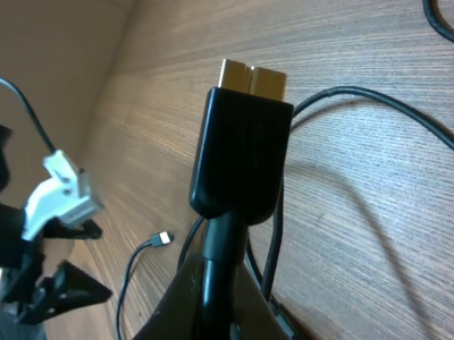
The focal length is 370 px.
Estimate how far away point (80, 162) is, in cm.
83.4
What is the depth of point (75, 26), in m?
0.831
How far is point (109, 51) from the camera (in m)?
0.877
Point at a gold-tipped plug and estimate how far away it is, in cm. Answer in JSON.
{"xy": [258, 81], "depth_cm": 8.5}
